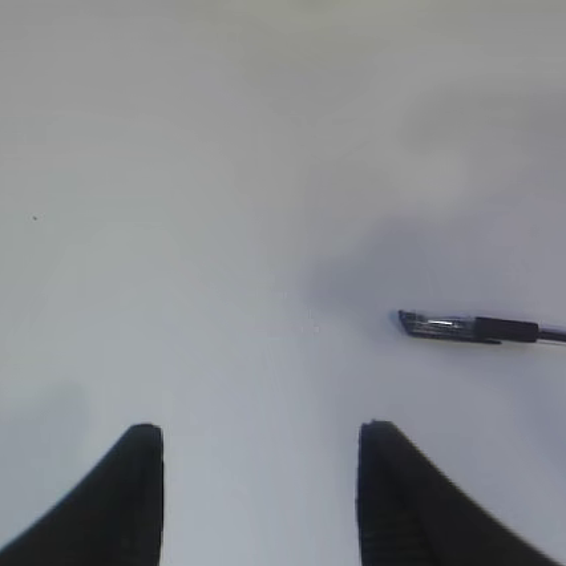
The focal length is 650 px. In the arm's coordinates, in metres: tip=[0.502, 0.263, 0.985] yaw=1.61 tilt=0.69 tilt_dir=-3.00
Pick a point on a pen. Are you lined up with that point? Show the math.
Pen: pixel (526, 334)
Spot straight below the gripper: (287, 498)
Offset right in the picture ≈ 0.121 m
Offset up in the picture ≈ 0.080 m
Picture right, in the arm's axes = (cos(yaw), sin(yaw)) = (cos(1.61), sin(1.61)) = (-0.039, 0.999)
Picture up, in the arm's axes = (-sin(yaw), cos(yaw)) = (-0.999, -0.039)
Move = offset right × picture right + offset up × picture up = 0.121 × (-0.039, 0.999) + 0.080 × (-0.999, -0.039) = (-0.085, 0.118) m
Goal = tip + move = (0.502, 0.263) + (-0.085, 0.118) = (0.417, 0.381) m
Distance to move = √((-0.085)² + 0.118²) = 0.145 m
Lined up (within 0.02 m)? 0.145 ≥ 0.02, so no
